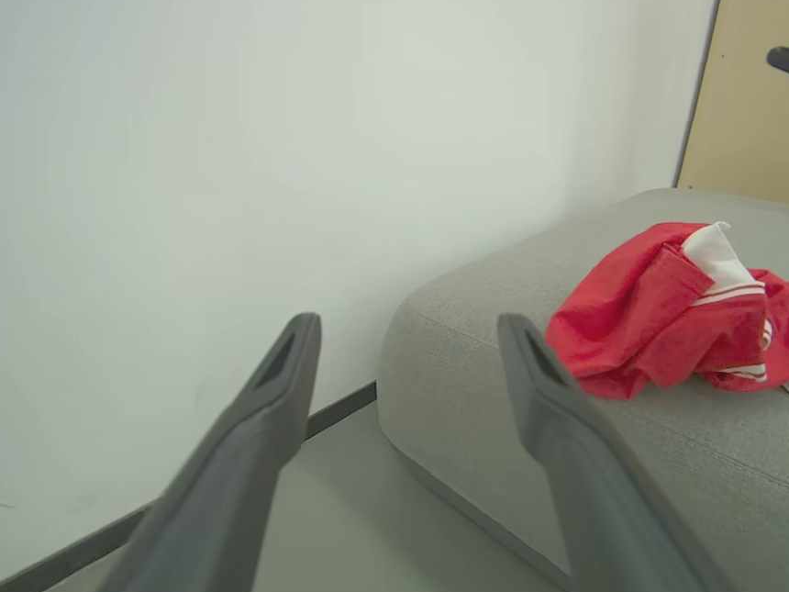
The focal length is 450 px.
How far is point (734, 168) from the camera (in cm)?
166.8
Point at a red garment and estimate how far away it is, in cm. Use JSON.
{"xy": [672, 315], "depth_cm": 39.9}
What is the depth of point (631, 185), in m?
1.693
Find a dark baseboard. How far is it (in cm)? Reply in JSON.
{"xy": [106, 540], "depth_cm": 65.1}
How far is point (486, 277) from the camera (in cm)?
68.7
